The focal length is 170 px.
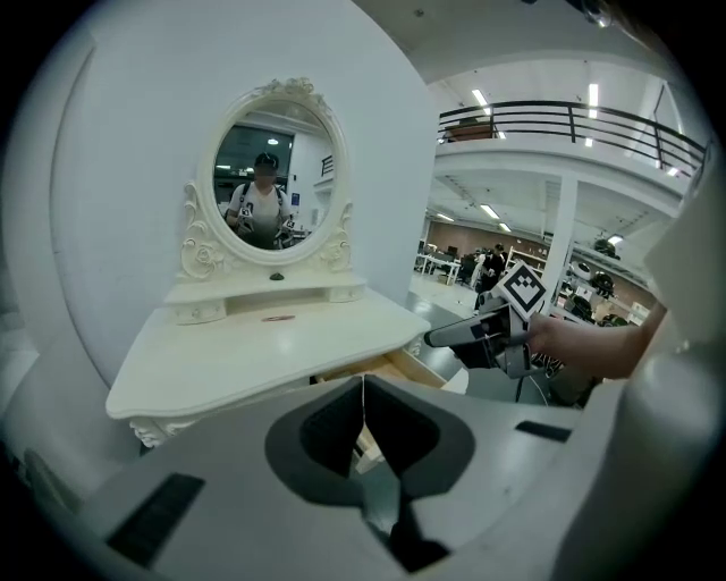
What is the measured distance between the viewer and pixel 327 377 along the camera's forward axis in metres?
0.492

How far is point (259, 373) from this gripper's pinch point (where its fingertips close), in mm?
337

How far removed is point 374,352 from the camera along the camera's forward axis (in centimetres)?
47.0

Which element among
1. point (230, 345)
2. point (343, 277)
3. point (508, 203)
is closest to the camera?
point (230, 345)

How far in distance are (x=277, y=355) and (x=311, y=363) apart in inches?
3.49

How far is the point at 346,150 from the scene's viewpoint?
57.5cm

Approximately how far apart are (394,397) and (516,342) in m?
0.219

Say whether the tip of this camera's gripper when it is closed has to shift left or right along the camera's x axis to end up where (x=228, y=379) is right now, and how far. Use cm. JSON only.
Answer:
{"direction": "left", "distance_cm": 28.6}

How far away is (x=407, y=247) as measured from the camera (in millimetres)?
1060

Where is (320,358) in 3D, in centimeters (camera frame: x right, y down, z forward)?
(-10.0, 16.5, 40.6)

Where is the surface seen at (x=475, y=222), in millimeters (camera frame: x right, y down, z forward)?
(3543, -2123, 4491)

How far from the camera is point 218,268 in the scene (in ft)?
1.604

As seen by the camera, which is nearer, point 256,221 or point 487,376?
point 256,221

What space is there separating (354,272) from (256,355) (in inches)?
23.24

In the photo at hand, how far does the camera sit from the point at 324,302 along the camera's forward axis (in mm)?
698

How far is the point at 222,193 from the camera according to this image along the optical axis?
42.9 cm

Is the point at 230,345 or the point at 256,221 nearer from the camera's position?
the point at 230,345

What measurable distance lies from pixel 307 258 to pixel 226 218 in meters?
0.339

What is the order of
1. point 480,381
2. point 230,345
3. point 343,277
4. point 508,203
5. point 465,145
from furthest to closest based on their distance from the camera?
point 508,203, point 465,145, point 480,381, point 343,277, point 230,345

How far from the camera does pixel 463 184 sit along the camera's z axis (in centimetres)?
328.9

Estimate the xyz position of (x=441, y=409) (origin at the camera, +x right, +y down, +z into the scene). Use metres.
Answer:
(0.036, 0.052, 0.063)

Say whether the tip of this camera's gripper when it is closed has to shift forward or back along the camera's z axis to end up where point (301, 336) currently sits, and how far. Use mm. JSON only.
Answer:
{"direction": "forward", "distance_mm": 360}

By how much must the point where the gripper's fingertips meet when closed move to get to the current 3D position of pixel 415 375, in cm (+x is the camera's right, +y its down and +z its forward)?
(17.9, 22.9, 42.4)

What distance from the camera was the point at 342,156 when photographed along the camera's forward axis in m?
0.580

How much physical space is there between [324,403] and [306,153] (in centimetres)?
76.9

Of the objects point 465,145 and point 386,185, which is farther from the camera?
point 465,145

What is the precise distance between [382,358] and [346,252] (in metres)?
0.481
